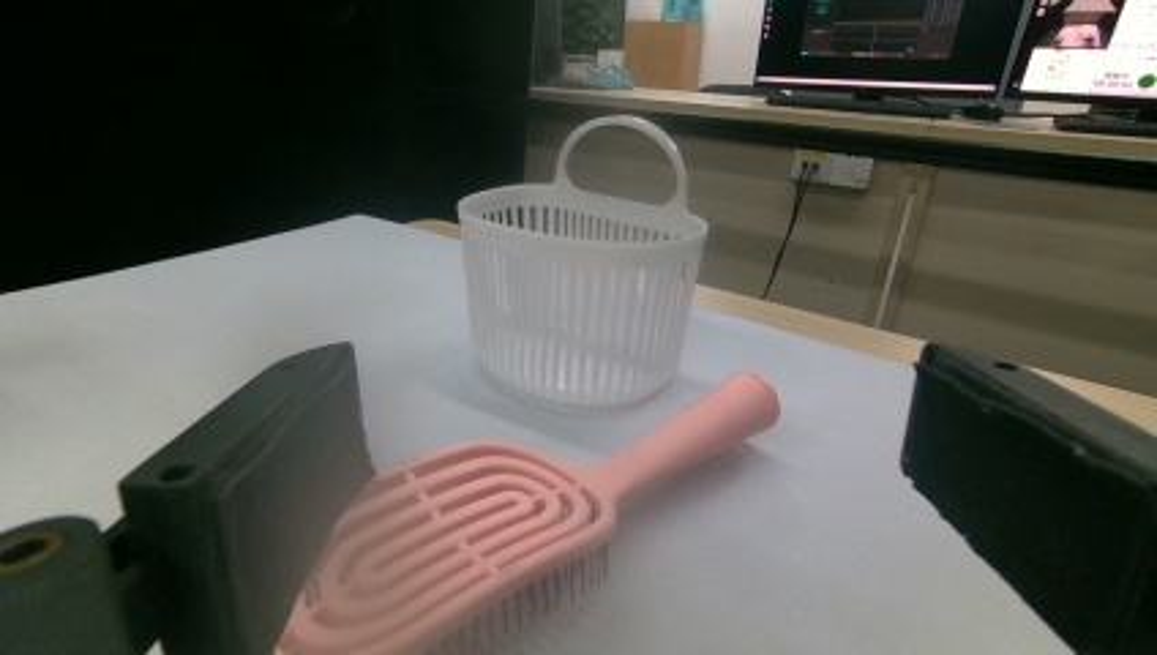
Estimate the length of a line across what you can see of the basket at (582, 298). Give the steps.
Actual size ≈ 12.4 cm
Edge pixels: (467, 276), (700, 251)
Apparent size = √((700 - 467)² + (276 - 251)²) = 234 px
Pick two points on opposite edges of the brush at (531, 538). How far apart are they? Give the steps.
Actual size ≈ 6.2 cm
Edge pixels: (497, 443), (555, 605)
Apparent size = √((555 - 497)² + (605 - 443)²) = 172 px
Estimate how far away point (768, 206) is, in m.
1.45
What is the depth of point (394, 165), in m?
1.56
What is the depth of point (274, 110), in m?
1.37
